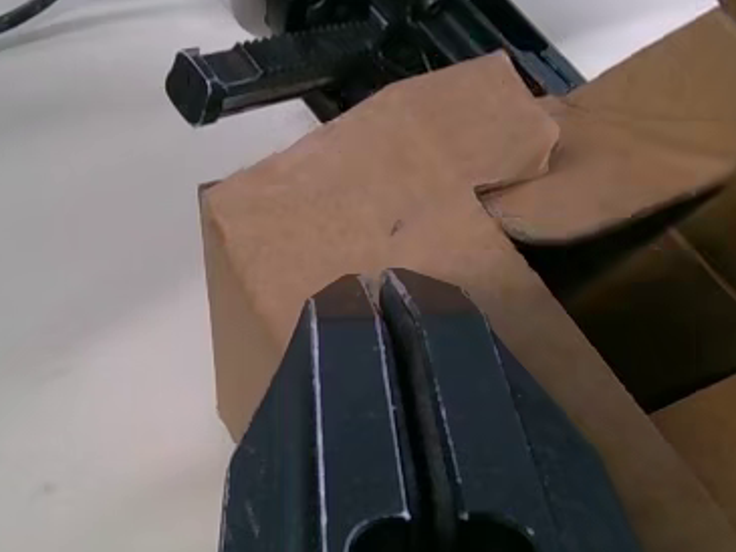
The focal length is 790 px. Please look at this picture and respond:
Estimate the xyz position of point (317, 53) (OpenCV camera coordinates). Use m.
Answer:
(-0.011, -0.047, 0.168)

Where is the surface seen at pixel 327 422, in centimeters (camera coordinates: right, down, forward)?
(-0.3, 1.2, 6.6)

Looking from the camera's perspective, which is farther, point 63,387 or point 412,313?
point 63,387

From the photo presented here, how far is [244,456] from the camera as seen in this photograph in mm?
67

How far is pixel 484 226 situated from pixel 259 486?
62 millimetres

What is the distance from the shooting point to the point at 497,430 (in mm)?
68

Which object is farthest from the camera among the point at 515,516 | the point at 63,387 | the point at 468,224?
the point at 63,387

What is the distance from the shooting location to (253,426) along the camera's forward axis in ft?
0.228

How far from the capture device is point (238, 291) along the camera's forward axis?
0.379ft

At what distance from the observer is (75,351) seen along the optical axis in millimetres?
175

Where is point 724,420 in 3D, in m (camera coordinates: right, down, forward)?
(0.047, 0.019, 0.108)

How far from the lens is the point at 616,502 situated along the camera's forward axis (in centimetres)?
6.5

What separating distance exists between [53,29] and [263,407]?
0.688 ft

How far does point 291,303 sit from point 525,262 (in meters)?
0.033

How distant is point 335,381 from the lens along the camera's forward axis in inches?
2.75

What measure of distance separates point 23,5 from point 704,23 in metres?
0.206

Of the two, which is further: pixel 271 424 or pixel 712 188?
pixel 712 188

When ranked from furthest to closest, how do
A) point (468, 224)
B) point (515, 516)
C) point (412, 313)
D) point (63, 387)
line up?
point (63, 387) > point (468, 224) > point (412, 313) > point (515, 516)

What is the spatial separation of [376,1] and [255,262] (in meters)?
0.086

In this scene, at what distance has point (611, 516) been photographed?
0.210 ft

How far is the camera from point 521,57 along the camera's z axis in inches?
6.52

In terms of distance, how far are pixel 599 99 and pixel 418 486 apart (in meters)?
0.088

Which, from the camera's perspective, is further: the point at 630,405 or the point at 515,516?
the point at 630,405
